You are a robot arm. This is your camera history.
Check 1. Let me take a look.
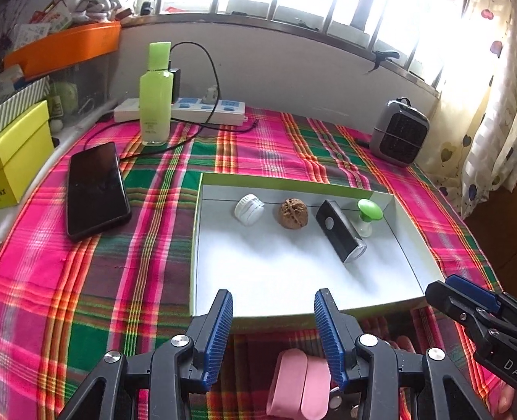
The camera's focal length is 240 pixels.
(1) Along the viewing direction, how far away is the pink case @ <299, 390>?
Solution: approximately 11.1 cm
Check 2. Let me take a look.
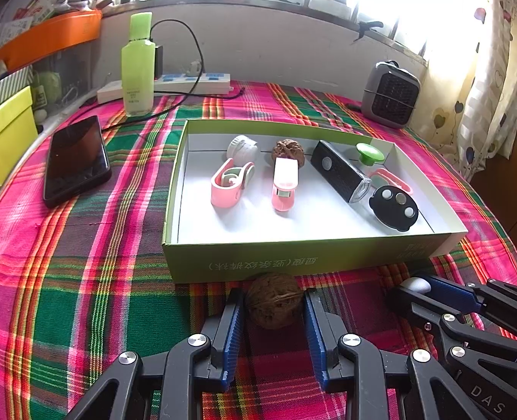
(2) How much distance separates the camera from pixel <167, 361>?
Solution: approximately 6.2 cm
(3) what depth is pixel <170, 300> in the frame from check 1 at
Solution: approximately 16.2 cm
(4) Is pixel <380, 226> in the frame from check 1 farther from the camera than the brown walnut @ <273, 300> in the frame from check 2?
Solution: yes
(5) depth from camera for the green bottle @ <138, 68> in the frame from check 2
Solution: approximately 24.4 cm
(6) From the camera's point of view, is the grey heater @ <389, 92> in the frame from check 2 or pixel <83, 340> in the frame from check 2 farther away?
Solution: the grey heater @ <389, 92> in the frame from check 2
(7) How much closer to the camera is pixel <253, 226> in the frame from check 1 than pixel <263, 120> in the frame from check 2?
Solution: 7.3 cm
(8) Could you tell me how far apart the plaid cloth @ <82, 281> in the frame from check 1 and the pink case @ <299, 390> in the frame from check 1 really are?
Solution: approximately 19.1 cm
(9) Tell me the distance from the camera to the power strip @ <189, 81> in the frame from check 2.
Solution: approximately 35.5 cm
